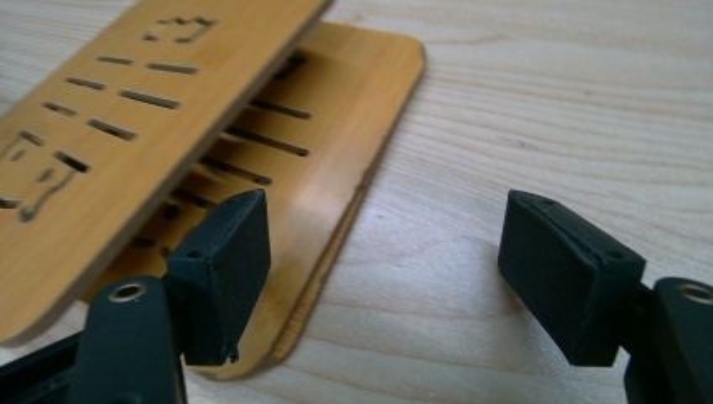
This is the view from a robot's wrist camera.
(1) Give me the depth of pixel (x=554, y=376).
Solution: 9.2 centimeters.
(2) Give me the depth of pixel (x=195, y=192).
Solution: 12.5 centimeters.
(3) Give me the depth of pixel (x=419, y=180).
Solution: 12.5 centimeters.
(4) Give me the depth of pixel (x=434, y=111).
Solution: 13.8 centimeters.
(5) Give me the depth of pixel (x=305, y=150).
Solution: 12.9 centimeters.
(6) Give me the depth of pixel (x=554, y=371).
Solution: 9.2 centimeters.
